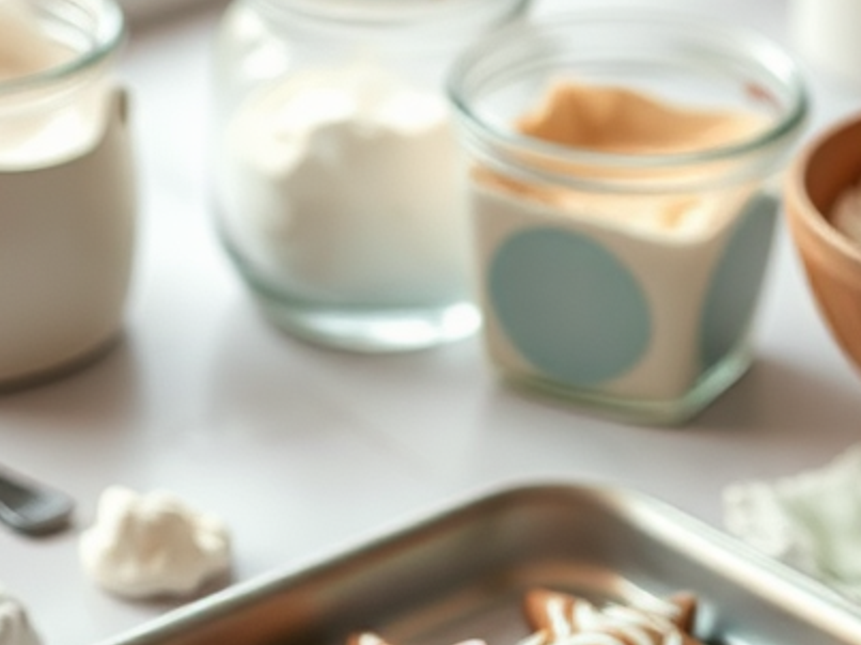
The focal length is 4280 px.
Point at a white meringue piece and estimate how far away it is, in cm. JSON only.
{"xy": [152, 545], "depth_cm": 97.0}
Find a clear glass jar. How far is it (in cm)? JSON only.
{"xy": [353, 127], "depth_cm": 103.0}
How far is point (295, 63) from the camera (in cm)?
105.1
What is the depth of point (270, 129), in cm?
104.4
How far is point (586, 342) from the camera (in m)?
1.033
